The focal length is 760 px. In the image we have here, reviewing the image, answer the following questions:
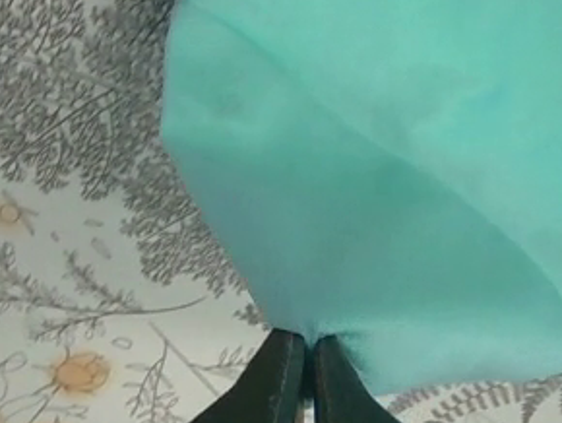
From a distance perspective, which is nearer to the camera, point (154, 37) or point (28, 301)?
point (154, 37)

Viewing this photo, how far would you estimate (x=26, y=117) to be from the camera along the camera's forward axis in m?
0.255

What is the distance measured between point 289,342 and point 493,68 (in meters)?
0.171

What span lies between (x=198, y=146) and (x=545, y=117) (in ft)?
0.421

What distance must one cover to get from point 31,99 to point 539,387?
0.233m

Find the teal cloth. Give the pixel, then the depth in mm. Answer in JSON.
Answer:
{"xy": [520, 72], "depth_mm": 270}

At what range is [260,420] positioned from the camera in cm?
9.4

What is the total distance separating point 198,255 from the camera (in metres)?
0.279

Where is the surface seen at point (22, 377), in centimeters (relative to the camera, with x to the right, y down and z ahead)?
(-9.7, 6.3, 28.6)

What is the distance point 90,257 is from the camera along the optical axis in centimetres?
27.4

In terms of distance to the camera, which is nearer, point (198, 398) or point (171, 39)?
point (171, 39)

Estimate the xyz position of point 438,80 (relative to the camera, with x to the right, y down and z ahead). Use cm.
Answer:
(5.5, -4.5, 26.4)

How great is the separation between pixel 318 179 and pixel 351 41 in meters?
0.049

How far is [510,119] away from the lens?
274 mm

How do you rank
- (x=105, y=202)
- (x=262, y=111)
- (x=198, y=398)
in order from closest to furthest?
(x=262, y=111)
(x=105, y=202)
(x=198, y=398)

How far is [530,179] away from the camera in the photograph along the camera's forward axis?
280mm

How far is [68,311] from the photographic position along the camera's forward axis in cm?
28.0

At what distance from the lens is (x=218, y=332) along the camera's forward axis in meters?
0.290
